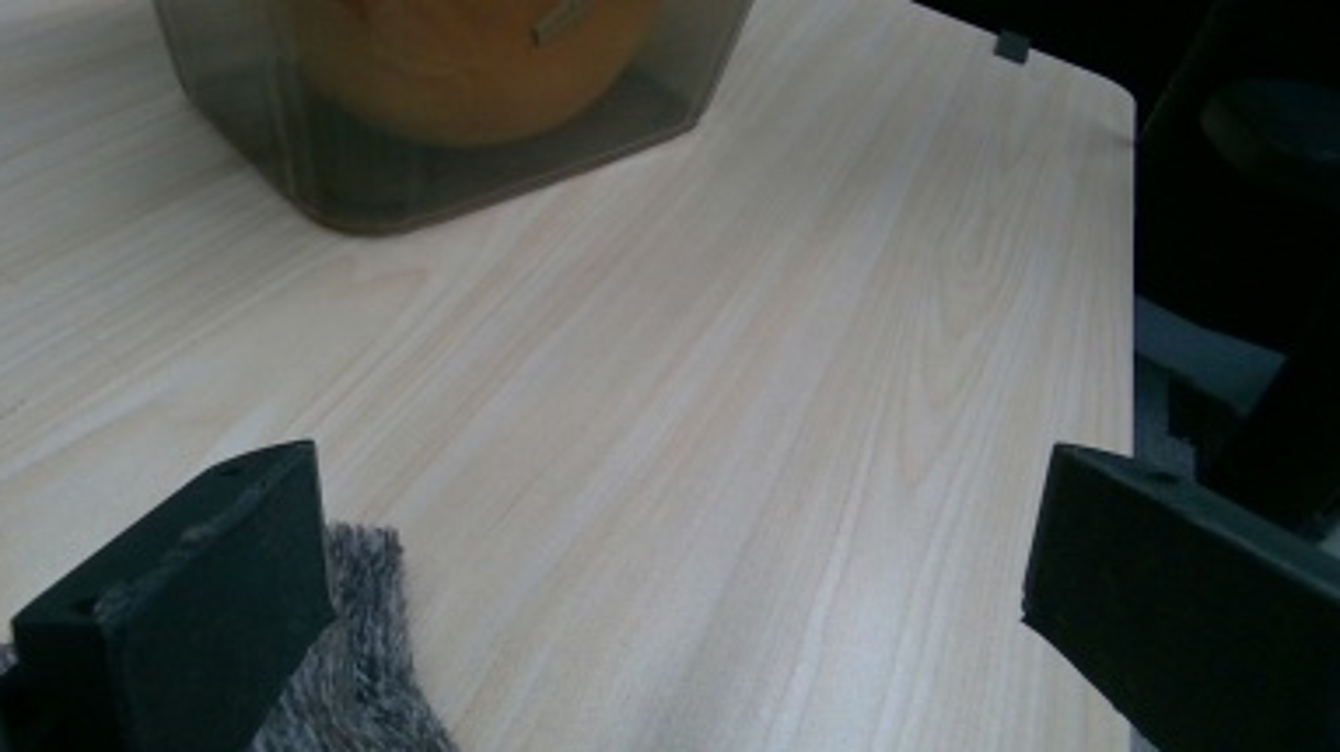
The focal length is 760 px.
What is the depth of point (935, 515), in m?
0.222
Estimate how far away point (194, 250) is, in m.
0.235
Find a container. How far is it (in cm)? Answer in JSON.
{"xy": [411, 110], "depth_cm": 22.8}
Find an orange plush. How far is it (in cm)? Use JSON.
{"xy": [456, 71], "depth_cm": 22.8}
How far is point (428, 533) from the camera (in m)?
0.187
